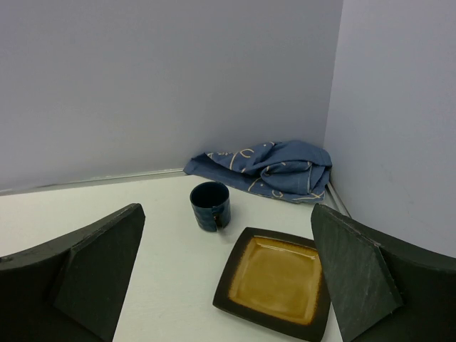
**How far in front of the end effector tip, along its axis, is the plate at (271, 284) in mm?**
Approximately 103 mm.

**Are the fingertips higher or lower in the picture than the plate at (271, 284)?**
Higher.

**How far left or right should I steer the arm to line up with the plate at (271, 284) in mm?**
87 mm to the right.

